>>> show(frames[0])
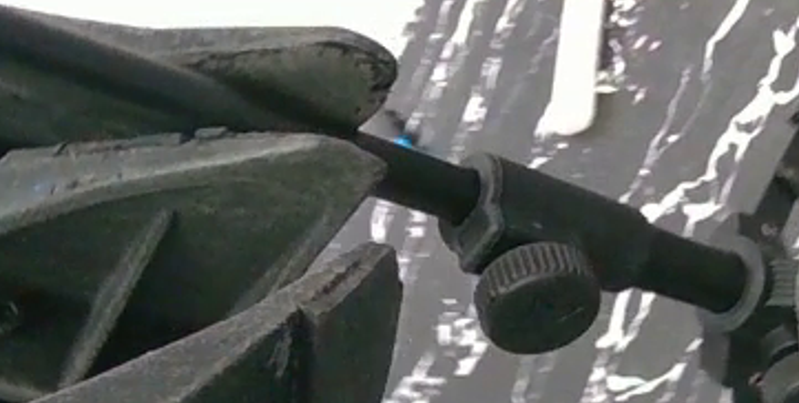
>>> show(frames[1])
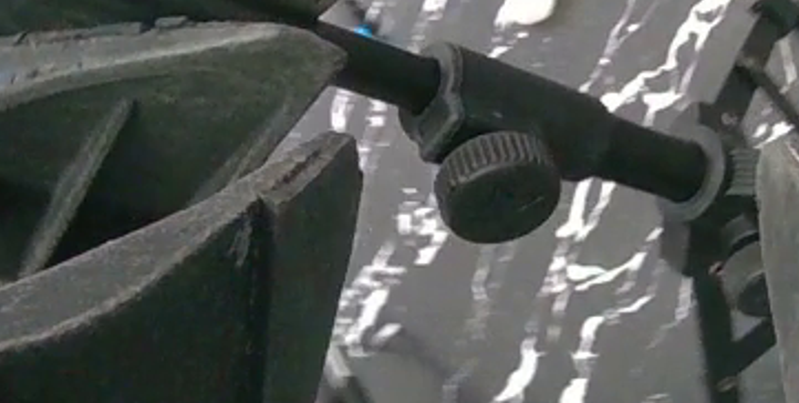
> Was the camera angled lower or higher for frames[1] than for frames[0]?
lower
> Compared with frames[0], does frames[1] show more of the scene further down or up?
down
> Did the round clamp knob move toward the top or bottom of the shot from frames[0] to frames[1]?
top
